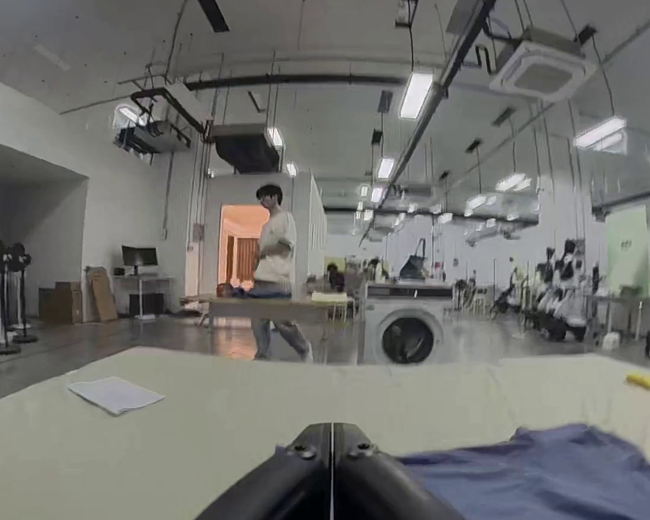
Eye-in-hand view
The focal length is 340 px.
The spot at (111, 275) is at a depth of five hundred three centimetres.
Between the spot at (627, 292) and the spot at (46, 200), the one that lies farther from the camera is the spot at (46, 200).
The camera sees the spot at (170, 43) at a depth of five hundred twenty-nine centimetres.
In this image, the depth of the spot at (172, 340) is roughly four hundred centimetres.
